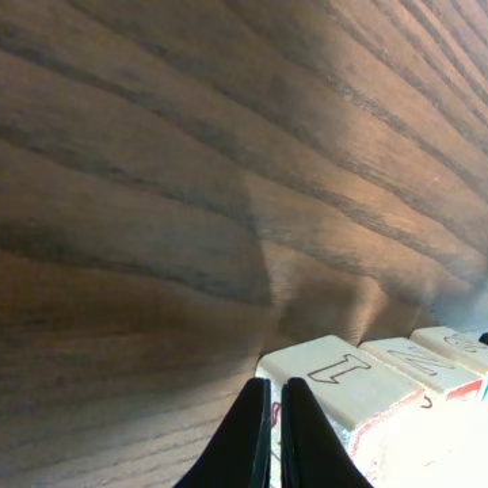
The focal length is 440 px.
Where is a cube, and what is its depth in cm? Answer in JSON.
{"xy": [449, 380], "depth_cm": 12.9}
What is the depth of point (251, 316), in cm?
10.2
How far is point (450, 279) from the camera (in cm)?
17.6
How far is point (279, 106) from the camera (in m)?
0.089
